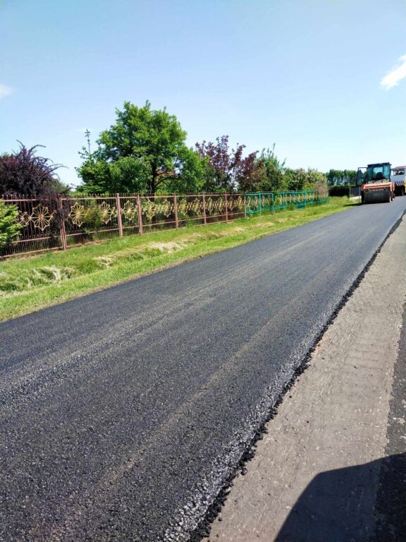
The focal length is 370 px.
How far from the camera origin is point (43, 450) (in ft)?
8.16

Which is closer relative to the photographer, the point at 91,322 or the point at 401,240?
the point at 91,322

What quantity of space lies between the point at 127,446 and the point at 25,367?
1.92 meters

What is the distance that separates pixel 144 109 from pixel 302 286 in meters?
24.9

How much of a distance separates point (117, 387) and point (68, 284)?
5473 millimetres

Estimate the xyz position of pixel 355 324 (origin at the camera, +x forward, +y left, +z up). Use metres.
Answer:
(4.59, -1.91, -0.66)

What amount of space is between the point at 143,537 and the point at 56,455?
3.02 feet

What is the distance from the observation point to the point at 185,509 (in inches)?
76.7

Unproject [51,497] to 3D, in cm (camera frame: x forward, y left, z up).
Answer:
(207, 85, -128)

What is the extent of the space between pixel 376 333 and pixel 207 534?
3.24m

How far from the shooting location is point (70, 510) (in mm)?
1976

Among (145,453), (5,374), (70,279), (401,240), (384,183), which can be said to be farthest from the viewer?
(384,183)

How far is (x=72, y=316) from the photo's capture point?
5609 millimetres

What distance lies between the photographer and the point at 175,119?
27906 mm

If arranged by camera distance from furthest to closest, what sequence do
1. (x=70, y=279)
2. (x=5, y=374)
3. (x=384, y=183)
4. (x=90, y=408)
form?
(x=384, y=183)
(x=70, y=279)
(x=5, y=374)
(x=90, y=408)

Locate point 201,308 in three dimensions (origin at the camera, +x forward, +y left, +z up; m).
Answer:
(5.56, 0.02, -0.56)

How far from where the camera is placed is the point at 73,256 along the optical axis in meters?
11.2

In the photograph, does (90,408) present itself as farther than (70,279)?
No

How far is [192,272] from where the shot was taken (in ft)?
28.1

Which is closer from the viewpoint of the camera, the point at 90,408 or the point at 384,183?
the point at 90,408

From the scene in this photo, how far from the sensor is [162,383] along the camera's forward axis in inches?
130

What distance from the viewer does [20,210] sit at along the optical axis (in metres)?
11.2

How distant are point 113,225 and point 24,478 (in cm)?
1298
